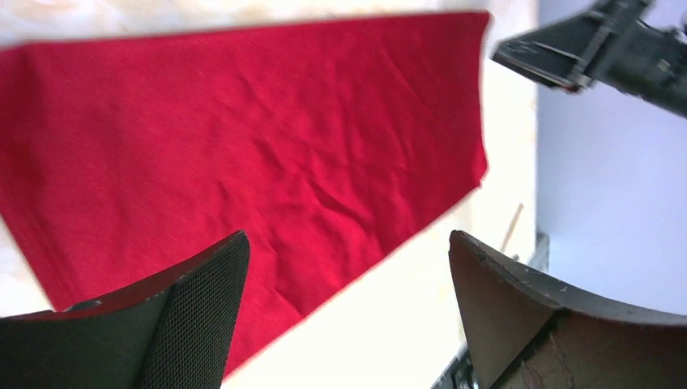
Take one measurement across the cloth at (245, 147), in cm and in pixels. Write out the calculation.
True size ≈ 23.8 cm
Opposite edges: (237, 29), (261, 348)
Apparent size = √((261 − 237)² + (348 − 29)²) = 320 px
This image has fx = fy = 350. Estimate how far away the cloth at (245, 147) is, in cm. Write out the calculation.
Distance from the camera = focal length × true size ÷ apparent size = 350 × 23.8 ÷ 320 = 26.0 cm
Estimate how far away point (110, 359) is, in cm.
6.2
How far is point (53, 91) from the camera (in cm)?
17.0
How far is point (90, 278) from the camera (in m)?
0.193
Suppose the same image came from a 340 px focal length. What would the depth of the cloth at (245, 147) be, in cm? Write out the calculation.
Distance from the camera = focal length × true size ÷ apparent size = 340 × 23.8 ÷ 320 = 25.3 cm
